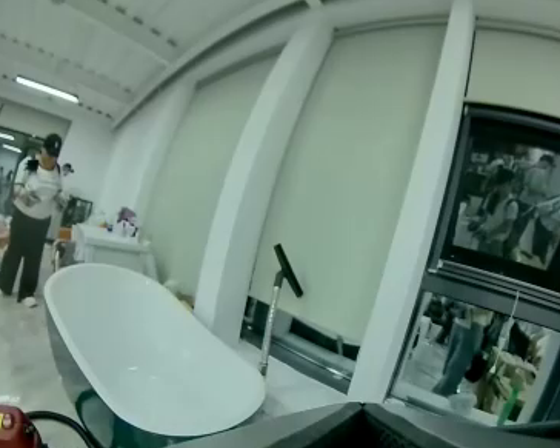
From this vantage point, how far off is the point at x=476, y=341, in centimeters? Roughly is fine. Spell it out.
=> sixty-eight centimetres
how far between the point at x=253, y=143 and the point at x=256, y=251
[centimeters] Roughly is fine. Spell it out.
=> fifty-eight centimetres
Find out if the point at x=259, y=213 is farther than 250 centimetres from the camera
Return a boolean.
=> false
